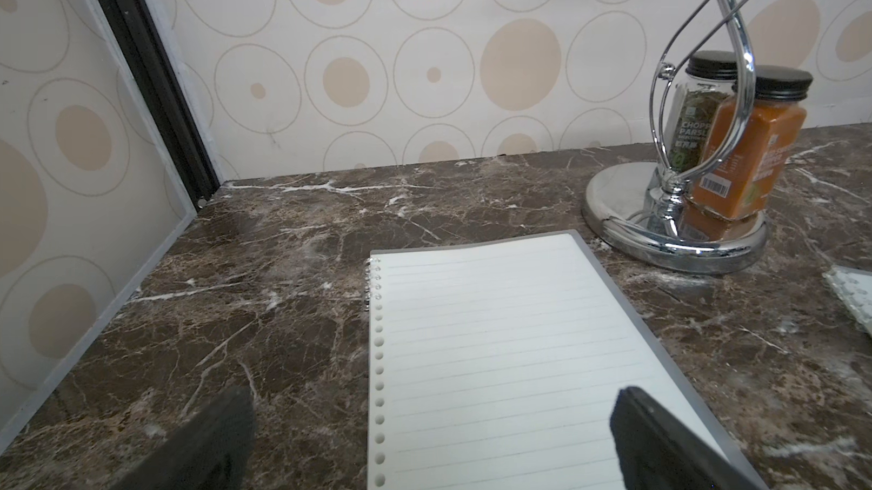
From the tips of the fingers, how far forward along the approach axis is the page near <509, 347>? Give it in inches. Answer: 4.4 inches
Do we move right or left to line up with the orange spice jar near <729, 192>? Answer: right
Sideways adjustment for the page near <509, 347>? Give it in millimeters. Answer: right: 51 millimeters
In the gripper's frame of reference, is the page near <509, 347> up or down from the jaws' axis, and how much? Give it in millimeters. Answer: down: 100 millimeters
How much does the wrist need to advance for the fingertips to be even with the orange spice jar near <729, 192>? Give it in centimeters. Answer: 20.0 centimeters
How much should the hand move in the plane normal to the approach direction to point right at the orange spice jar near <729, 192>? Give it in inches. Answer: right: 9.4 inches, down: 1.4 inches
